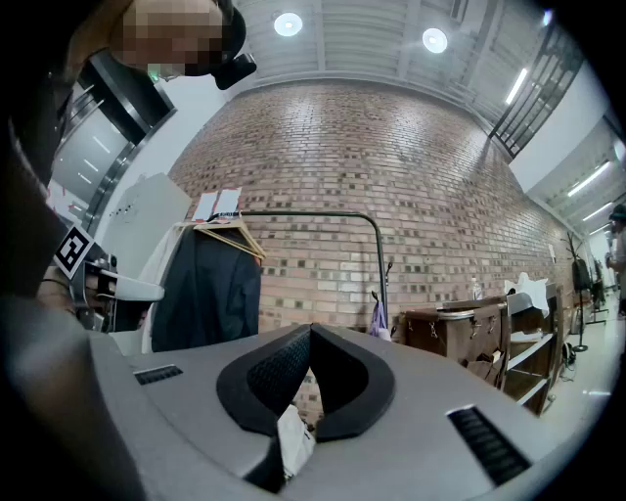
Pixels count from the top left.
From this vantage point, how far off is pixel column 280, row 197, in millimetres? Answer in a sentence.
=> In camera coordinates, pixel column 280, row 197 has a depth of 1076 mm.
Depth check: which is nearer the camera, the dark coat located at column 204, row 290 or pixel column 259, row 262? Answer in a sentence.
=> Looking at the dark coat located at column 204, row 290 and pixel column 259, row 262, the camera sits closer to the dark coat located at column 204, row 290.
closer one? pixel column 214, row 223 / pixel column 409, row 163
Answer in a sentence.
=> Pixel column 214, row 223 and pixel column 409, row 163 differ in depth, and the closer of them is pixel column 214, row 223.
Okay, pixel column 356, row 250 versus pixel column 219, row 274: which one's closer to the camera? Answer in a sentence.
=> In the comparison between pixel column 356, row 250 and pixel column 219, row 274, the closer to the camera is pixel column 219, row 274.
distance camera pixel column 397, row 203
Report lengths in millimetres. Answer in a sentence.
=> In this image, the depth of pixel column 397, row 203 is roughly 999 mm.
